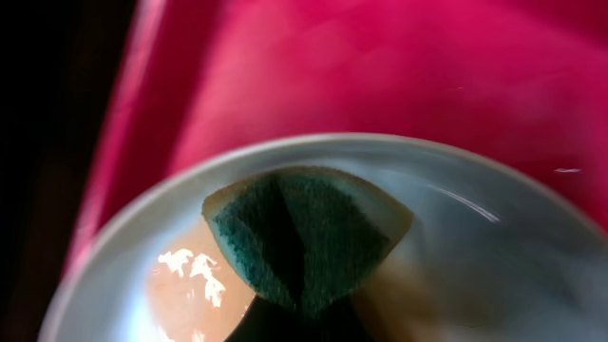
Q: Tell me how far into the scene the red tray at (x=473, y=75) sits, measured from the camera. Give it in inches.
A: 3.5 in
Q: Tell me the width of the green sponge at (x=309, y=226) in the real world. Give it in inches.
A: 1.5 in
